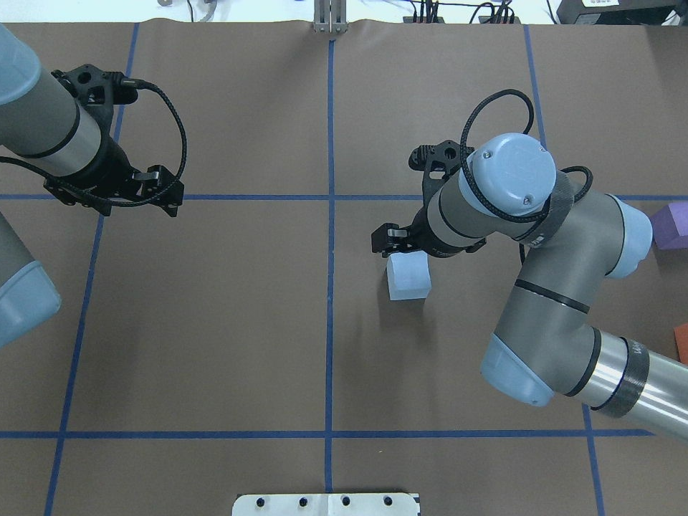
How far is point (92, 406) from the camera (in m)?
0.765
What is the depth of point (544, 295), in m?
0.486
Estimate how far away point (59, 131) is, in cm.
44.6
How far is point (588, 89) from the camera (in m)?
0.989
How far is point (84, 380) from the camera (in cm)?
78.4
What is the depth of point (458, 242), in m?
0.571
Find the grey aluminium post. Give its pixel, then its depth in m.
(330, 16), 0.991 m
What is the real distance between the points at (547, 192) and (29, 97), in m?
0.444
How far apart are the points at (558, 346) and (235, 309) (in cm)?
51.4
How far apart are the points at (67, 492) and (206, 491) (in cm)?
20.0
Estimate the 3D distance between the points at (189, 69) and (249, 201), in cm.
32.0
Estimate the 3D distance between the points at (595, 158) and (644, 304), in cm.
28.4
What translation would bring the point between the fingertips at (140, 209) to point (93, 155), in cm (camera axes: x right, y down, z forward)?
2.5, -3.6, -17.8
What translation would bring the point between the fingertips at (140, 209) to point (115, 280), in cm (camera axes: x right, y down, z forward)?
-10.7, 10.3, 16.2
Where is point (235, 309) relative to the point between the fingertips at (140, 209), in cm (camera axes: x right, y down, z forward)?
9.5, 15.0, 14.9
